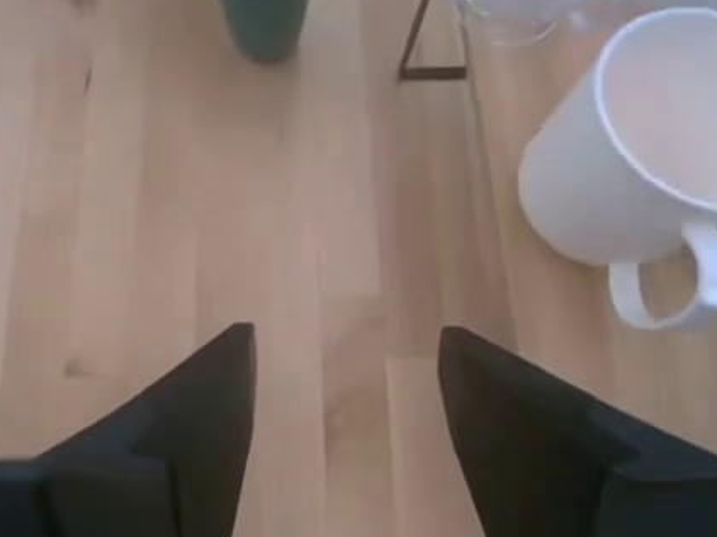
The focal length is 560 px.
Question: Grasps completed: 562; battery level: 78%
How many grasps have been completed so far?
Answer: 562 grasps

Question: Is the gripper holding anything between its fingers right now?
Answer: no, nothing

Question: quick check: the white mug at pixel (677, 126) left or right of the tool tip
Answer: right

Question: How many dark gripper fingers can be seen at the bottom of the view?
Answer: There are two gripper fingers.

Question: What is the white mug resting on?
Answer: a wooden surface

